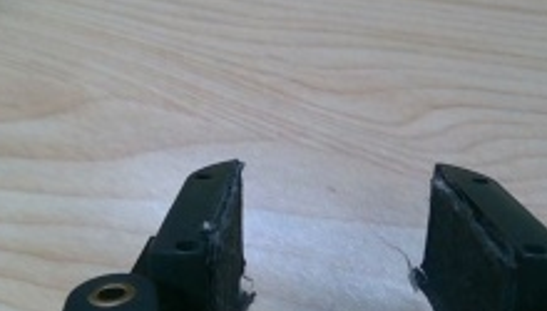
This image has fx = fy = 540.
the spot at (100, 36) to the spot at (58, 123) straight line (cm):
3.8
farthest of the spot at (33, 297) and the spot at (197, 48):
spot at (197, 48)
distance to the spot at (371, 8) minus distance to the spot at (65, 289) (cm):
4.8
